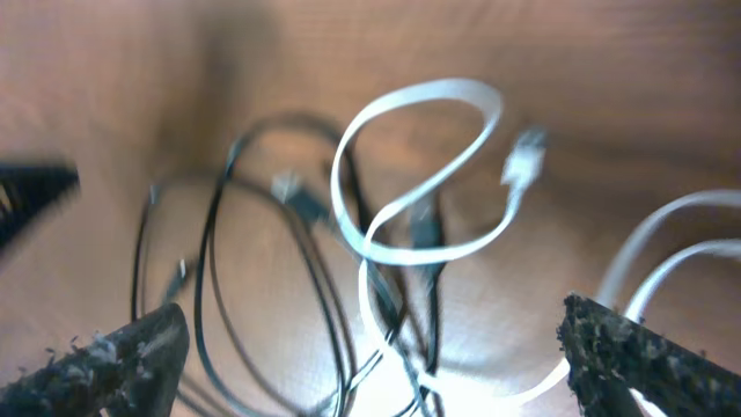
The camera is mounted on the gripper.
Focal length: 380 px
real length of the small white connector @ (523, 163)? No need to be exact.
3cm.
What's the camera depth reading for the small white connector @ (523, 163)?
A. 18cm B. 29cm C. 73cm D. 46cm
A.
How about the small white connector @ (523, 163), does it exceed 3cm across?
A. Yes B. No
B.
